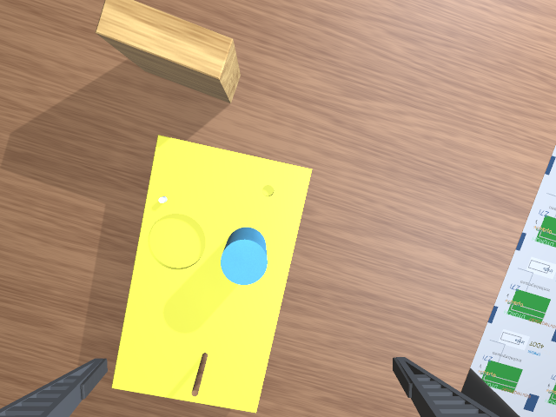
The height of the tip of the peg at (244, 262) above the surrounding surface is 4.5 centimetres.
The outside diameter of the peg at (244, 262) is 3.0 centimetres.
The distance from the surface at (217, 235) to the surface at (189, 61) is 12.3 centimetres.
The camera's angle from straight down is 8°.
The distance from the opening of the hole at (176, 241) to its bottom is 0.5 centimetres.
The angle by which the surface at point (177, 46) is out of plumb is 90°.
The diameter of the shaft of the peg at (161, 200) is 0.4 centimetres.
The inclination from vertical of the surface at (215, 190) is 90°.
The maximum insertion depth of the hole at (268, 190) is 0.5 centimetres.
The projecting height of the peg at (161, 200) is 0.7 centimetres.
